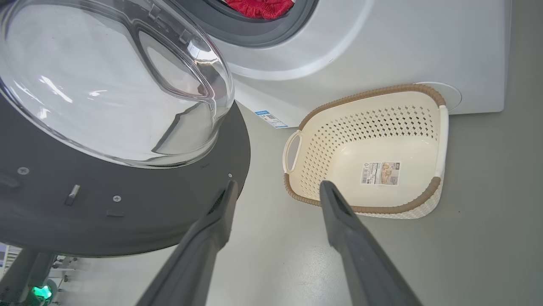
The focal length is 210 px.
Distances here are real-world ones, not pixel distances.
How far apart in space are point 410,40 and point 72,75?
40.3cm

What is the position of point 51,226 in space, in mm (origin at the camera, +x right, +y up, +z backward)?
(-177, -59, -161)

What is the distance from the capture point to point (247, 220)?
27.51 inches

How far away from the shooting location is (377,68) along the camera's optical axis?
0.348 meters

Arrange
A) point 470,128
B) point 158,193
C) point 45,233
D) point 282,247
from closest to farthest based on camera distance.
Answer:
point 45,233, point 158,193, point 470,128, point 282,247

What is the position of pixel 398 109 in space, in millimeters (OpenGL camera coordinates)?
(247, 84, -396)

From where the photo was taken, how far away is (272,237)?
59.3cm

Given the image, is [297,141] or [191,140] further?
[297,141]

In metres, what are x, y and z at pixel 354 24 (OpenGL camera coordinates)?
(0.125, 0.191, -0.302)

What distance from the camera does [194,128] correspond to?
10.13 inches

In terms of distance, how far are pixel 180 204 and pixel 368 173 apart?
1.305 feet

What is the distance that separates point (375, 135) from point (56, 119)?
541 mm

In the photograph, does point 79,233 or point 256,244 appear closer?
point 79,233

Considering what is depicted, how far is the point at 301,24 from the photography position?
1.143ft

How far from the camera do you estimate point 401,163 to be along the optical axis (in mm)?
427

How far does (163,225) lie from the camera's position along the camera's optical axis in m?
0.224

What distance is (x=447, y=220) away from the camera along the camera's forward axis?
343 millimetres

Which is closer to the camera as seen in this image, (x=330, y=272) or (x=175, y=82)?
(x=175, y=82)

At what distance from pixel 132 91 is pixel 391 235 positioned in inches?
18.67

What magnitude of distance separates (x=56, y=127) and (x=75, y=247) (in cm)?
11.0

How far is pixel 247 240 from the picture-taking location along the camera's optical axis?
658 millimetres

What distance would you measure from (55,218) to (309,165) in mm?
439

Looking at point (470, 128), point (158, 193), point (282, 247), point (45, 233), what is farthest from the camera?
point (282, 247)
